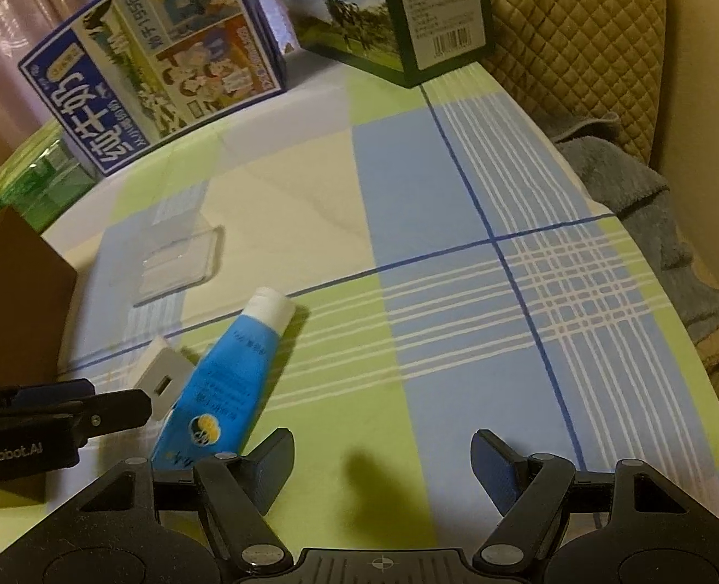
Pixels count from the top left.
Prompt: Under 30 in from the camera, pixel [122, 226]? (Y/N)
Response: Y

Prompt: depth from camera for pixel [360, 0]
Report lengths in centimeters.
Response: 32.9 cm

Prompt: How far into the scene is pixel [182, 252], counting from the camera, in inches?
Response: 12.9 in

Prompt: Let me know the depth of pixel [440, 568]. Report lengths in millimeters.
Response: 49 mm

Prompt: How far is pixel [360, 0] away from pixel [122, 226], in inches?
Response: 13.4 in

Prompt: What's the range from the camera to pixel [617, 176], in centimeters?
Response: 48.5 cm

